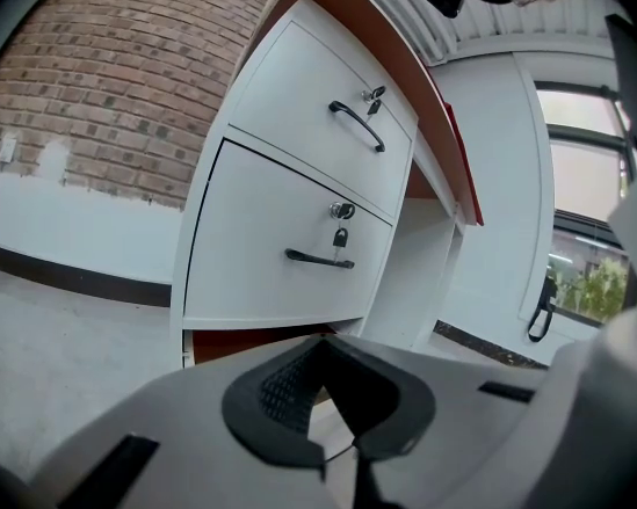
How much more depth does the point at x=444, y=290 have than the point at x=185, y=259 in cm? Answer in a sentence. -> It's 73.5 centimeters farther away.
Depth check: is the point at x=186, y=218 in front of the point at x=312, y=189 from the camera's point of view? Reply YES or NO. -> YES
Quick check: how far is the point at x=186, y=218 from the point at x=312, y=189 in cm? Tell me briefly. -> roughly 13.5 centimeters
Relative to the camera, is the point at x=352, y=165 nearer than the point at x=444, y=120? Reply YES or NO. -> YES
